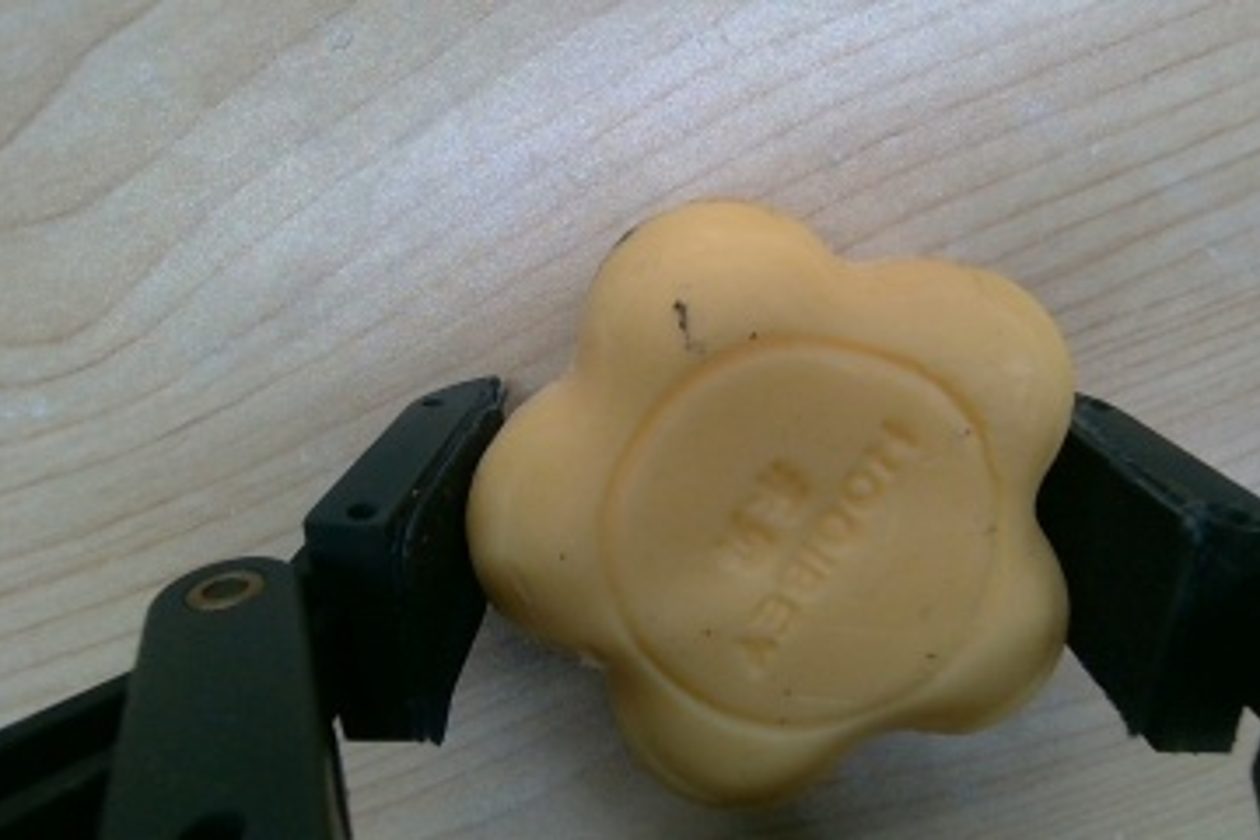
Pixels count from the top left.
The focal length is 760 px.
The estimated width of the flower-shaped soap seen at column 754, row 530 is 0.053 m.
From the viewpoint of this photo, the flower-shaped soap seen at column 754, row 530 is 0.064 m away.
